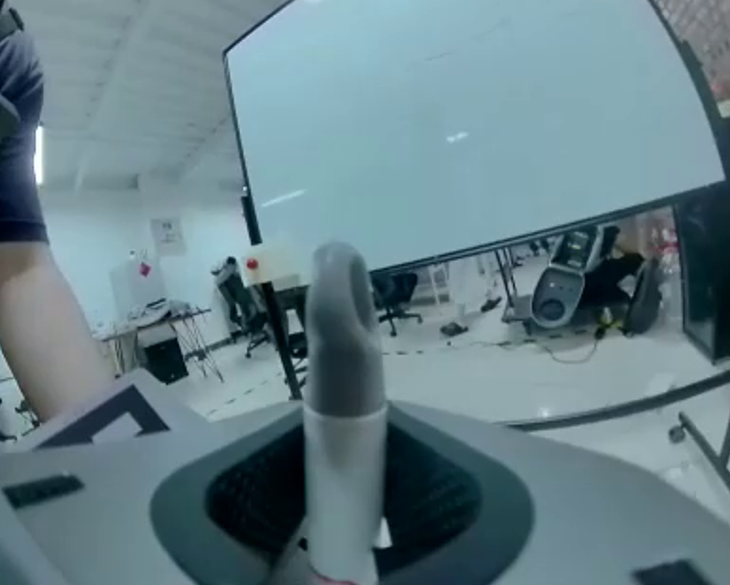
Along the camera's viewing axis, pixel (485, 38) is 0.444 m out.
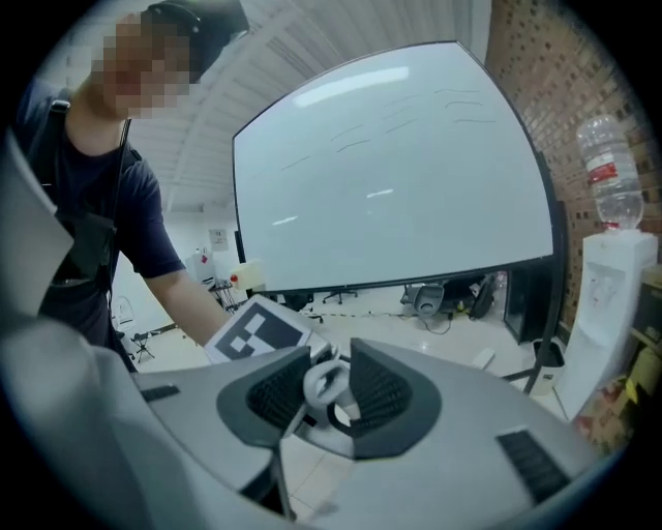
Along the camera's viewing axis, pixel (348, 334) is 1.649 m out.
